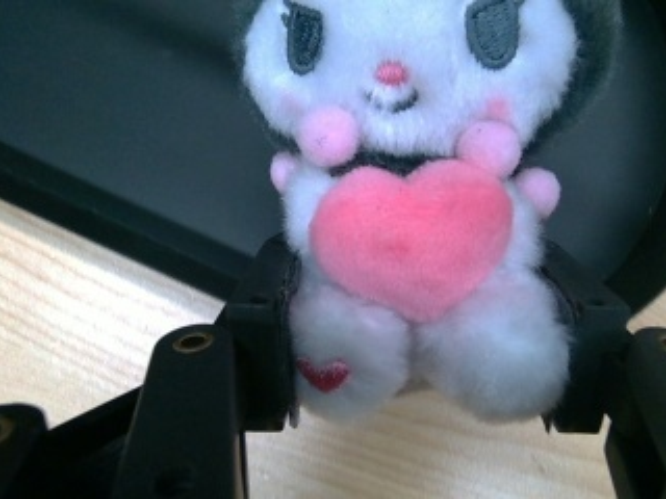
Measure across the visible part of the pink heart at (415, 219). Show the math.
Physical size ≈ 2.2 cm
Edge pixels: (377, 301), (444, 160)
Size in the image = √((444 - 377)² + (301 - 160)²) = 156 px
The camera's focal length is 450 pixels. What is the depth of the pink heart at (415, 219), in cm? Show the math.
Distance = focal length × physical size / size in the image = 450 × 2.2 / 156 = 6.3 cm
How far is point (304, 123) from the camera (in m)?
0.067
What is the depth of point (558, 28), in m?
0.062
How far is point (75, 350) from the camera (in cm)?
14.6
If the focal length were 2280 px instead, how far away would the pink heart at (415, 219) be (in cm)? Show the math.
Distance = focal length × physical size / size in the image = 2280 × 2.2 / 156 = 32.2 cm
